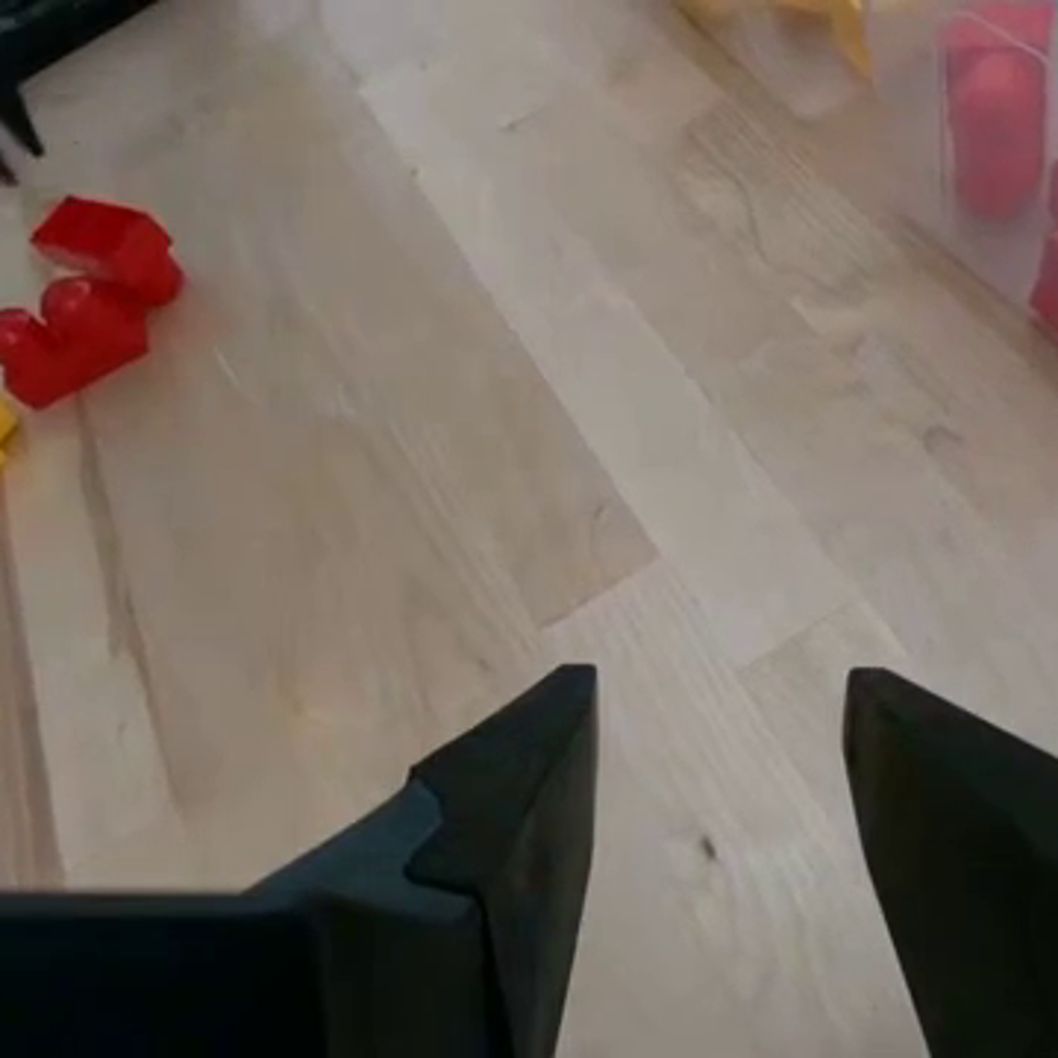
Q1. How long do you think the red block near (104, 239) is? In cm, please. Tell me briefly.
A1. It's about 7.2 cm long.

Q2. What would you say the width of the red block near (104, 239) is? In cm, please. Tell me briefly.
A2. 3.5 cm, roughly.

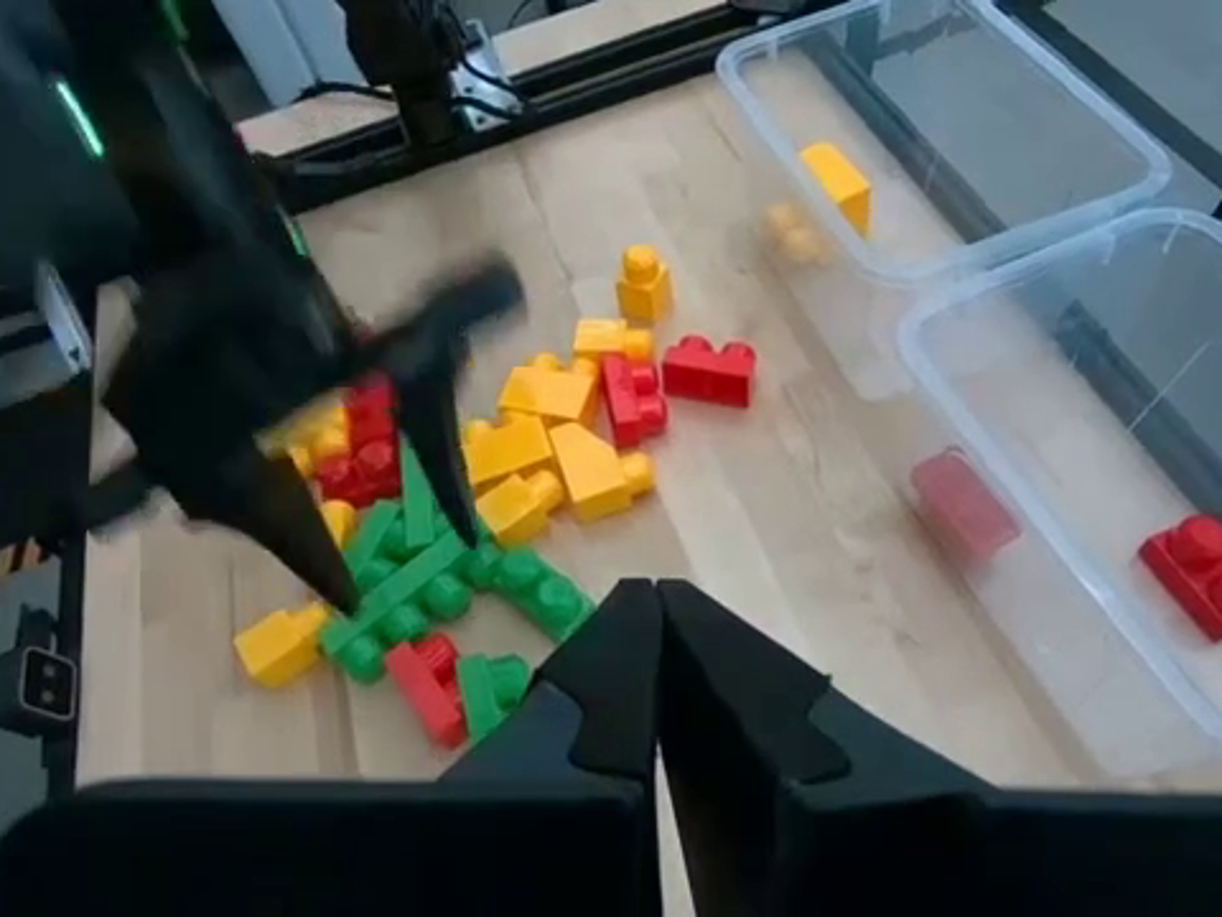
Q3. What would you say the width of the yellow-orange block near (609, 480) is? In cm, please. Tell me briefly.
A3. 5.2 cm, roughly.

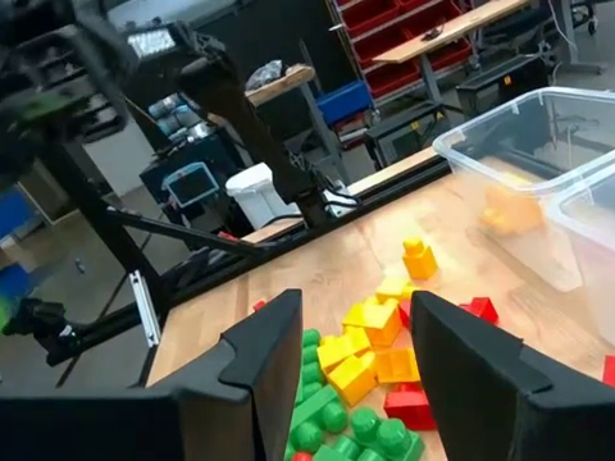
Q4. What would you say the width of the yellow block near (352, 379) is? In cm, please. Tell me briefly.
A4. 4.5 cm, roughly.

